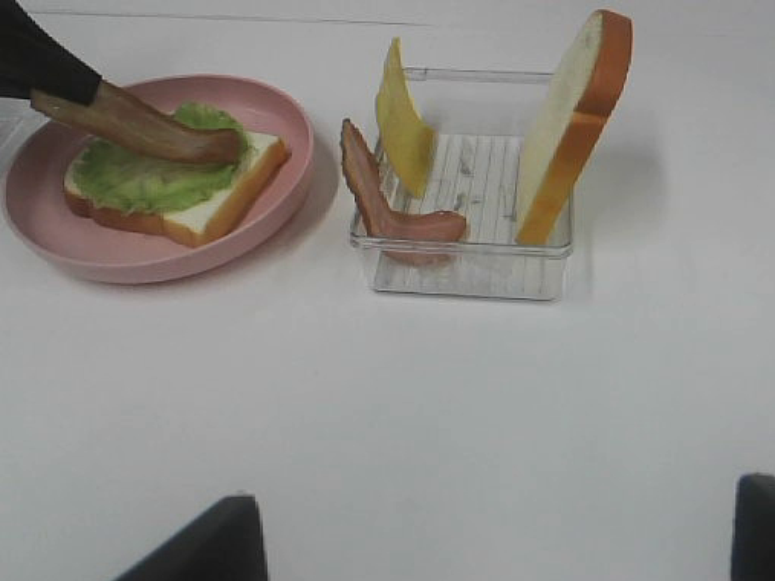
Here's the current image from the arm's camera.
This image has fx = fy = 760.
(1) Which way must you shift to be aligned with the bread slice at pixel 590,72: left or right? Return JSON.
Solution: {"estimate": "right"}
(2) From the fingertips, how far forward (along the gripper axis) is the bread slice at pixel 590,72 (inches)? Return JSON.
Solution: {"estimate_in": 13.6}
